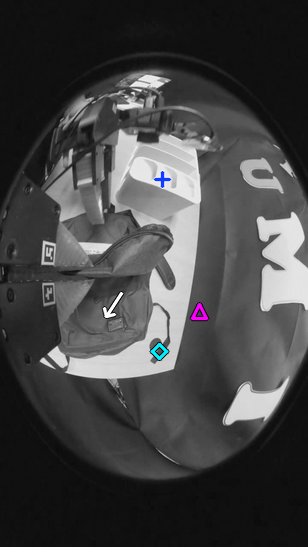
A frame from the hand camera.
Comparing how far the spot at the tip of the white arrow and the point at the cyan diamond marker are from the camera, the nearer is the spot at the tip of the white arrow.
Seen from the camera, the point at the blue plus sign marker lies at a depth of 36 cm.
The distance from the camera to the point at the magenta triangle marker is 50 cm.
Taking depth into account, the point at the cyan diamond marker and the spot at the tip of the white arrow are 31 cm apart.
